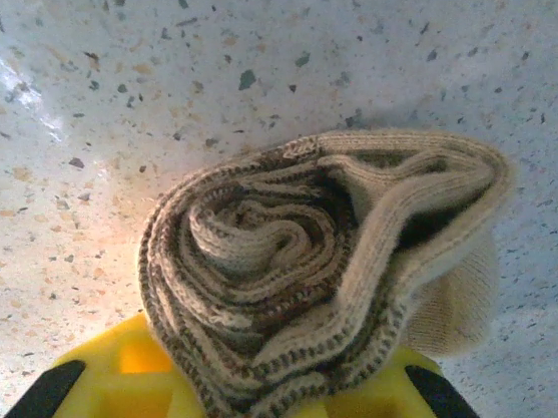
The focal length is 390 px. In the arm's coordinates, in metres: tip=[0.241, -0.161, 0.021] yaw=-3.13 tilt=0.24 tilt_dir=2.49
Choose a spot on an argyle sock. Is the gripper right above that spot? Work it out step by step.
Argyle sock: at (298, 258)
Going straight down, the gripper lands at: (230, 261)
Gap right in the picture ≈ 0.011 m
Gap up in the picture ≈ 0.023 m
Picture right, in the arm's axes = (cos(yaw), sin(yaw)) = (cos(-3.13), sin(-3.13)) = (-1.000, -0.012)
Picture up, in the arm's axes = (-sin(yaw), cos(yaw)) = (0.012, -1.000)
Move = gap right × picture right + gap up × picture up = 0.011 × (-1.000, -0.012) + 0.023 × (0.012, -1.000) = (-0.011, -0.023) m
Target = tip + move = (0.241, -0.161) + (-0.011, -0.023) = (0.230, -0.184) m
Length of the move = √((-0.011)² + (-0.023)²) = 0.025 m
Lined up (within 0.02 m)? 0.025 ≥ 0.02, so no
